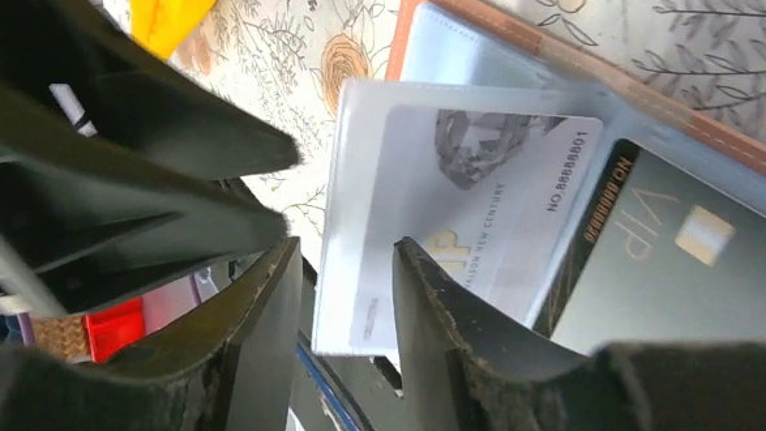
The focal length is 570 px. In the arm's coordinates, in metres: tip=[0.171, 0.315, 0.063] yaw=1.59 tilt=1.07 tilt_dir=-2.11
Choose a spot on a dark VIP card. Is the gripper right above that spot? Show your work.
Dark VIP card: pixel (687, 269)
Going straight down, the gripper lands at: (353, 244)
Offset right in the image ≈ 0.061 m
Offset up in the image ≈ 0.007 m (measured in the arm's xy plane; from this camera angle, the point appears below the landing spot)
Image right, in the arm's axes = (cos(yaw), sin(yaw)) = (cos(1.59), sin(1.59)) = (-0.019, 1.000)
Image up, in the arm's axes = (-sin(yaw), cos(yaw)) = (-1.000, -0.019)
Move = offset right × image right + offset up × image up = 0.061 × (-0.019, 1.000) + 0.007 × (-1.000, -0.019) = (-0.008, 0.061) m
Target = tip + move = (0.171, 0.315) + (-0.008, 0.061) = (0.163, 0.376) m
Length of the move = √((-0.008)² + 0.061²) = 0.062 m
Lined up (within 0.02 m)? 0.062 ≥ 0.02, so no
